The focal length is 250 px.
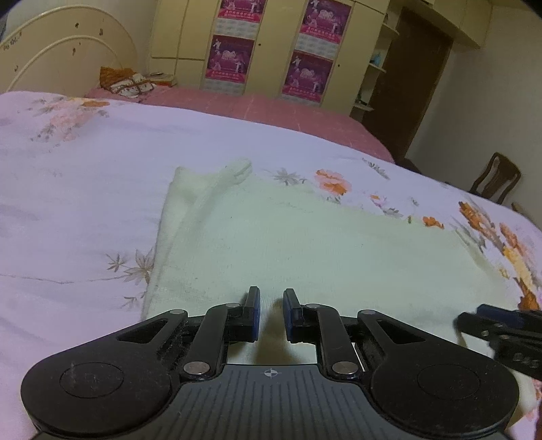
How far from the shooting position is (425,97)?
2485 millimetres

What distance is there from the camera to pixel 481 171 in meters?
1.865

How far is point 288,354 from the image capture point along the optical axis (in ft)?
0.438

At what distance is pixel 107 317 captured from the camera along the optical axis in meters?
0.129

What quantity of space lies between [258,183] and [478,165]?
2.797 m

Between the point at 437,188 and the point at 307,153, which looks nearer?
the point at 307,153

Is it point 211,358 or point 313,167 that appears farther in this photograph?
point 313,167

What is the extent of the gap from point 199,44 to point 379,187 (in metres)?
2.333

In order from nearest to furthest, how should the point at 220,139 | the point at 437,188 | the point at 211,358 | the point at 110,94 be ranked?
1. the point at 211,358
2. the point at 220,139
3. the point at 437,188
4. the point at 110,94

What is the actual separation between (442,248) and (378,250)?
0.112 metres

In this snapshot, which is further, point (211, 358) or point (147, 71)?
point (147, 71)

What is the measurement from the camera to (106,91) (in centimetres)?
114.7

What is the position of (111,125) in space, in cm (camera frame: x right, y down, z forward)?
(-23.3, -15.8, 28.9)

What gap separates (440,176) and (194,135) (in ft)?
10.248

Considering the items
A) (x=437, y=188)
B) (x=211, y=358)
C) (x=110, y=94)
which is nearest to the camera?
(x=211, y=358)

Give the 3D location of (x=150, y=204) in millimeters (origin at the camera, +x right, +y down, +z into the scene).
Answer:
(-110, -27, 210)

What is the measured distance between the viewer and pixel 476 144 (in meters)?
1.921

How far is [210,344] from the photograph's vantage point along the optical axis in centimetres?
7.3

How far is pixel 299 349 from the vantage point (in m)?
0.138

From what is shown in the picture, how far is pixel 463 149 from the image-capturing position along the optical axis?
212.9 cm

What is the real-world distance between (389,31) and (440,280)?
2960mm

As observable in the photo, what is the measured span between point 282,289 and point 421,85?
3471 mm

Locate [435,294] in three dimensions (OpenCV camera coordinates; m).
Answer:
(0.148, 0.055, 0.192)
